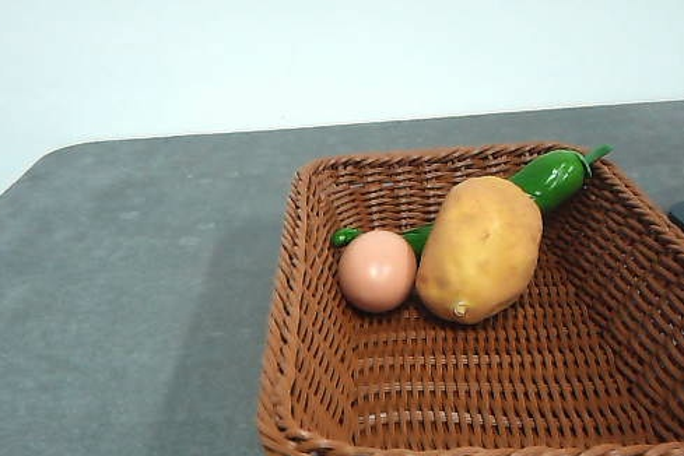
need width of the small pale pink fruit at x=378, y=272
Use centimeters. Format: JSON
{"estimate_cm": 4.1}
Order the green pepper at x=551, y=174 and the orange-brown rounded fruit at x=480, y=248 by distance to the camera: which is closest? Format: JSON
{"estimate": "orange-brown rounded fruit"}
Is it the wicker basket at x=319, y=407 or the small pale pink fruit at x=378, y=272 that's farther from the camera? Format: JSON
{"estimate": "small pale pink fruit"}
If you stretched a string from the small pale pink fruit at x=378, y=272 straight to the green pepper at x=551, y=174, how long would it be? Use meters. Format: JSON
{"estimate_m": 0.132}
